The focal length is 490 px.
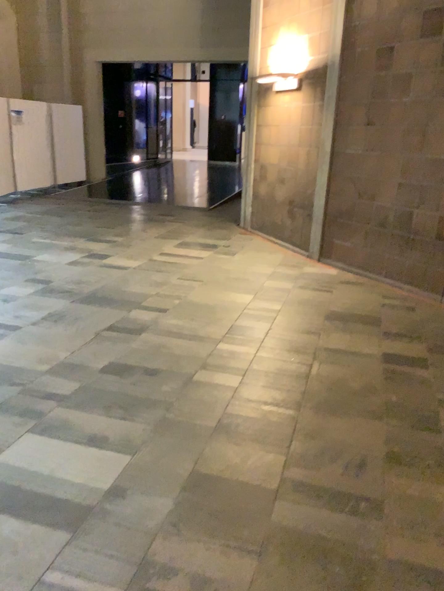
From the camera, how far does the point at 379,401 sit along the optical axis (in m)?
2.99

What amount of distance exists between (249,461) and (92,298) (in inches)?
102

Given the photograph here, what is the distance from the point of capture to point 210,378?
3176 mm

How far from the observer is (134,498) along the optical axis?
6.93 feet

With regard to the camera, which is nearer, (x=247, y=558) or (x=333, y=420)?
(x=247, y=558)

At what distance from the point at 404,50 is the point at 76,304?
3808 millimetres

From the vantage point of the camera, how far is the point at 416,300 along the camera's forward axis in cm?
479

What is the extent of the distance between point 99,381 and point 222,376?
78cm

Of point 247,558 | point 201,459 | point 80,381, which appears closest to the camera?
point 247,558

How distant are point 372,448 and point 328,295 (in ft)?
8.28

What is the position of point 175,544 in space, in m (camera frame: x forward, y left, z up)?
(1.89, 0.17, -0.98)

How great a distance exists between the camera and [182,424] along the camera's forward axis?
266cm

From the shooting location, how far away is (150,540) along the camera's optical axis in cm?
190

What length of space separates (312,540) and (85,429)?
1.27 m

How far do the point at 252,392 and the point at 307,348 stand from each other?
0.83 metres

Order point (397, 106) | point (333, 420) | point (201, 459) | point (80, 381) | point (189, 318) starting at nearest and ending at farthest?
point (201, 459) < point (333, 420) < point (80, 381) < point (189, 318) < point (397, 106)

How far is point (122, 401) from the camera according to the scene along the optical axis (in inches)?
113

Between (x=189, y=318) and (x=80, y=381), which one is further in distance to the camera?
(x=189, y=318)

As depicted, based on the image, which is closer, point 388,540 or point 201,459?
point 388,540

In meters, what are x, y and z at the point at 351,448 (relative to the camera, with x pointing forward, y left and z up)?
(2.53, -0.67, -0.82)

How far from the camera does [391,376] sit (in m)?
3.33

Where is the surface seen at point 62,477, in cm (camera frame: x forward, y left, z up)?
(221, 71, -85)

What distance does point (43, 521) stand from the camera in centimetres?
198
